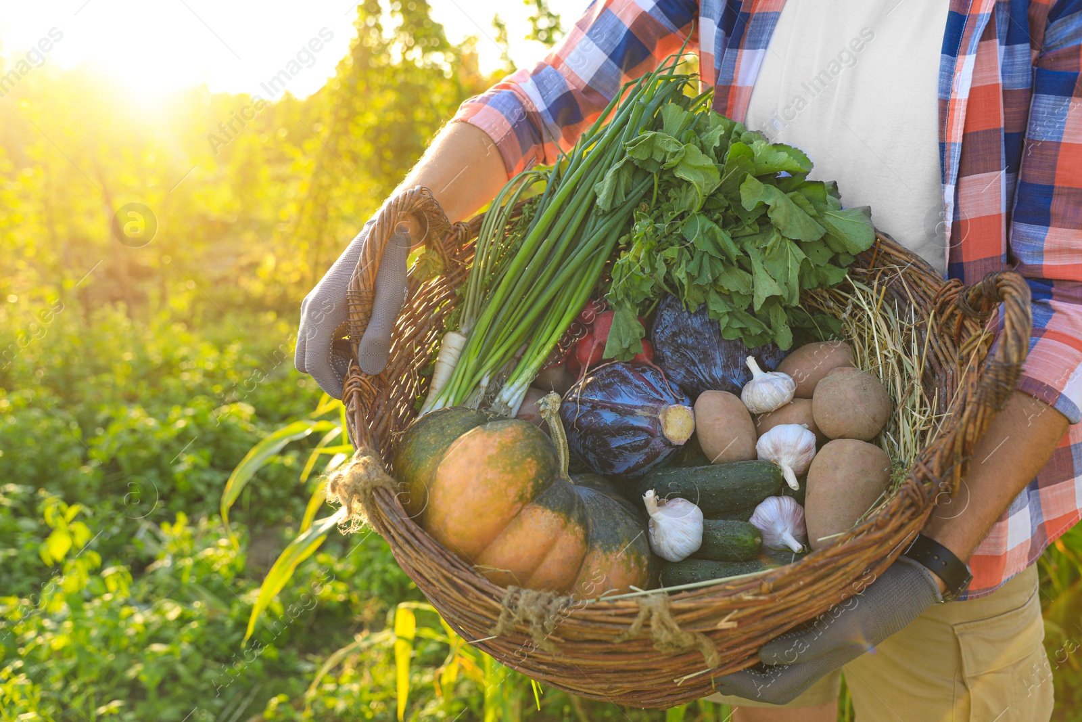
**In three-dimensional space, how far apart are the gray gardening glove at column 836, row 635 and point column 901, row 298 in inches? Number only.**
14.0

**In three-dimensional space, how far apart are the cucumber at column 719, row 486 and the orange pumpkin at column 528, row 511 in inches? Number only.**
7.8

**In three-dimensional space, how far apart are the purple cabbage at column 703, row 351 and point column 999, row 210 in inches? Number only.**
11.9

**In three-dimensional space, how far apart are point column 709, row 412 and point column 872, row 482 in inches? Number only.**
6.4

